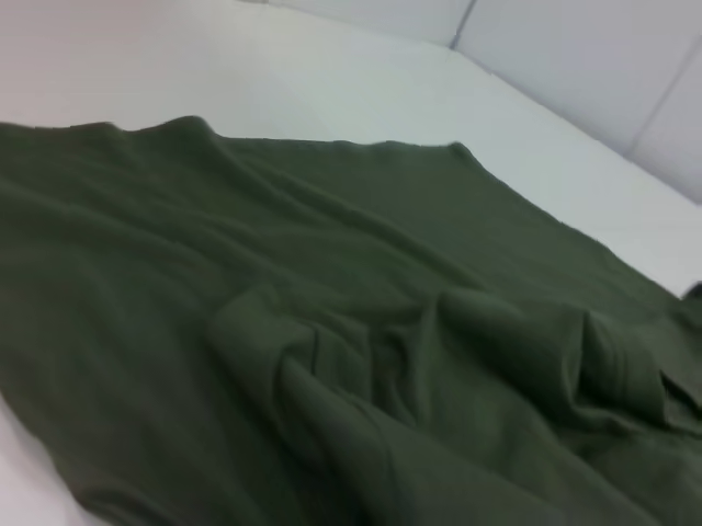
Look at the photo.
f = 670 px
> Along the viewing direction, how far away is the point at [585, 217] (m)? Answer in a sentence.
The point at [585, 217] sits 0.666m from the camera.
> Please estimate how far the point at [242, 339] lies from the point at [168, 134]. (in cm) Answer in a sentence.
The Euclidean distance from the point at [242, 339] to the point at [168, 134] measures 23.1cm.
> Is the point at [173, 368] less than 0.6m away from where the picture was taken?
yes
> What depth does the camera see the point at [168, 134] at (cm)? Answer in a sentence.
The point at [168, 134] has a depth from the camera of 48.5cm.
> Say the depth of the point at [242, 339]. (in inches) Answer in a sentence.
Along the camera's viewing axis, the point at [242, 339] is 12.3in out.
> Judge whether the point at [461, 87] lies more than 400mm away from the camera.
yes
